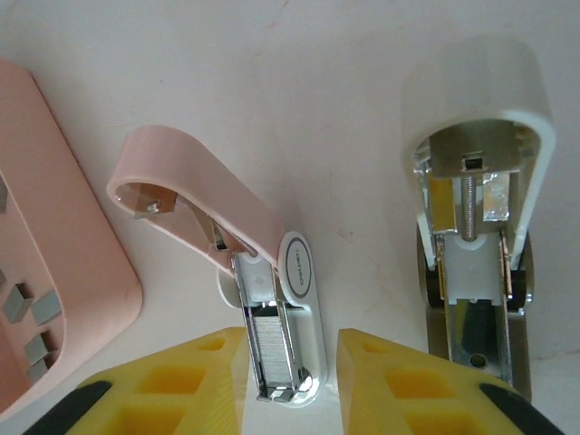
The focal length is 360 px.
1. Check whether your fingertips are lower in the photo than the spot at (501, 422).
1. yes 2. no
2.
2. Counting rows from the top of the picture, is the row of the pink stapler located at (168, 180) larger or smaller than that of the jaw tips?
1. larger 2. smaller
2.
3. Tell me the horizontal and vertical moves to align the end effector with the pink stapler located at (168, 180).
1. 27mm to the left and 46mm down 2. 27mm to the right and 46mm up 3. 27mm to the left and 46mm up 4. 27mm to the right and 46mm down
3.
